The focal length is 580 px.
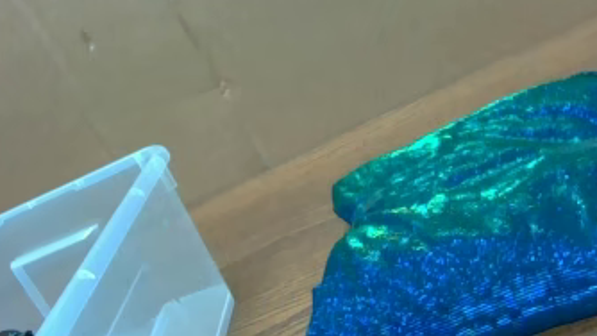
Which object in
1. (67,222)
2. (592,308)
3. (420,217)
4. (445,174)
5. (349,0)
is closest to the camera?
(592,308)

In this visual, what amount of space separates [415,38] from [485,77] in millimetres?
81

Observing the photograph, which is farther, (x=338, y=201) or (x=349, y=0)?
(x=349, y=0)

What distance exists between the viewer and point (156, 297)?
0.402 meters

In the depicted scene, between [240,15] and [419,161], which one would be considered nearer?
[419,161]

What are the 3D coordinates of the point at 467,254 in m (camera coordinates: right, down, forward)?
(0.094, 0.048, 0.320)

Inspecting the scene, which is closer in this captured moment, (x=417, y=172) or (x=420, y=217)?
(x=420, y=217)

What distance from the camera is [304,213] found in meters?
0.530

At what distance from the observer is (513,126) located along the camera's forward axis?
1.282 ft

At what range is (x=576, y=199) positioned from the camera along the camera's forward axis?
0.308 metres

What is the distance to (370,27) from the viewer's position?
1.932ft

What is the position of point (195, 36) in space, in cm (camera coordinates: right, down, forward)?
(-10.5, -13.6, 59.6)

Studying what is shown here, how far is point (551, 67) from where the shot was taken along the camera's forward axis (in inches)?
20.94

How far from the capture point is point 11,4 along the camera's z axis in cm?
58.3

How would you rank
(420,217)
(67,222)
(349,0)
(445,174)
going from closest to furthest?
(420,217) → (445,174) → (67,222) → (349,0)

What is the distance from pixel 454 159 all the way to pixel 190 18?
12.92 inches

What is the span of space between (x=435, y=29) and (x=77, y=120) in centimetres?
39.5

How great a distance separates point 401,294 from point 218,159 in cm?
36.7

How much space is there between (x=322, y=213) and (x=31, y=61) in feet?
1.151

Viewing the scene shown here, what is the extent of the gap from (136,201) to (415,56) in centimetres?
35.0

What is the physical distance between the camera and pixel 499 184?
0.340 m

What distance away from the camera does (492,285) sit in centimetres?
30.8

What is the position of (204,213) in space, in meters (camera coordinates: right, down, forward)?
(-0.102, 0.049, 0.637)
